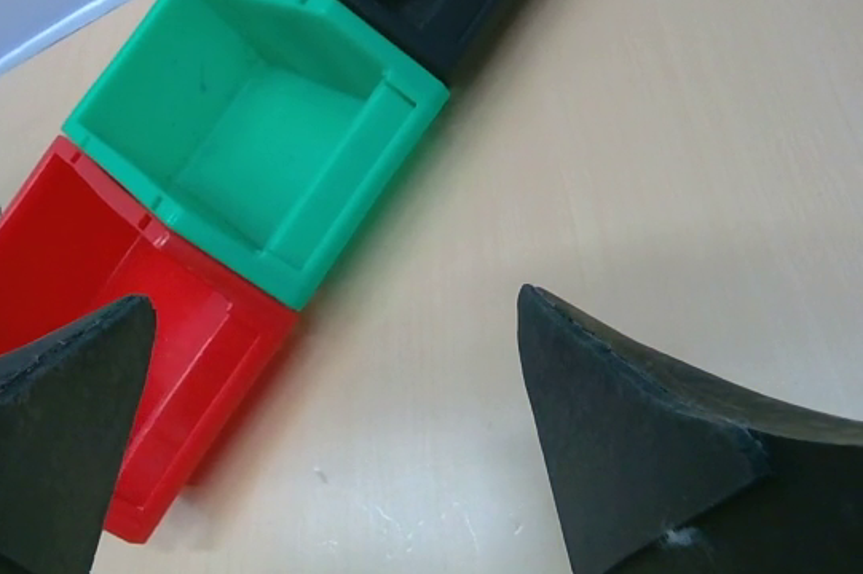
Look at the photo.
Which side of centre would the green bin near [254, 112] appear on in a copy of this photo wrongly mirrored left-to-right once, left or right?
right
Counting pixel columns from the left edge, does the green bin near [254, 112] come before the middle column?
yes
